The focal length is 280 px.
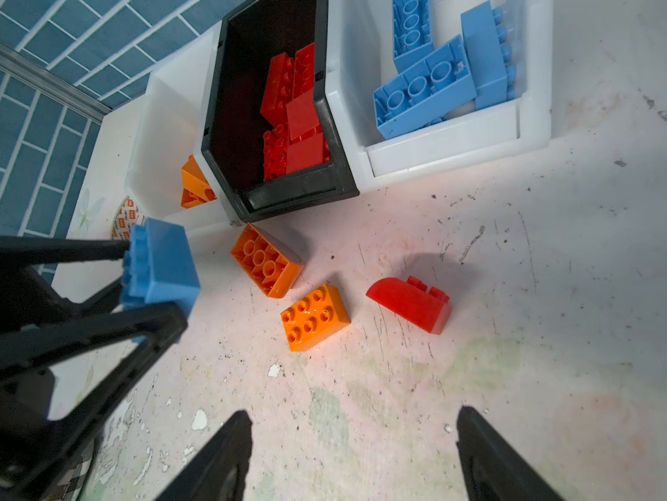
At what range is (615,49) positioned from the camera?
17.9cm

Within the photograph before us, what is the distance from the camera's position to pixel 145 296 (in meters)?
0.119

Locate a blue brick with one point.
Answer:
(167,260)

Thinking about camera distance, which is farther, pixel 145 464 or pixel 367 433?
pixel 145 464

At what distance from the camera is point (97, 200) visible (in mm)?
539

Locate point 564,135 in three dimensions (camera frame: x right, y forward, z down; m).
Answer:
(0.153, 0.181, -0.071)

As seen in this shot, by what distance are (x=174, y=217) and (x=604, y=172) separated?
36.4cm

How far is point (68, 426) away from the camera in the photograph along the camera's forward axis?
0.102 m

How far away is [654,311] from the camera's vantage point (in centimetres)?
13.7

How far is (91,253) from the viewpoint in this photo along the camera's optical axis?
157 mm

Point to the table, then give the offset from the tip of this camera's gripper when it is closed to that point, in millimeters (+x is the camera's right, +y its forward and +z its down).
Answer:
(549, 347), offset (120, 62, -1)

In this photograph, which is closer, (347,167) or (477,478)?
(477,478)

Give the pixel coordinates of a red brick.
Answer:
(412, 303)

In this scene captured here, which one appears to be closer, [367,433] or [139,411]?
[367,433]

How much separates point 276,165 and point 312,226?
66 millimetres

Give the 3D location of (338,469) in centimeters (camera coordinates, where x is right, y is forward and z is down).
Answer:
(0.4, 19.8, 14.7)

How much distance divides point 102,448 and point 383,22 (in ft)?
1.763

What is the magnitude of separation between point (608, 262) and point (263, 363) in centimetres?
26.0

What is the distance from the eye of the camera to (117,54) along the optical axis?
0.518 meters

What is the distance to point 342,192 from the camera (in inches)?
8.71
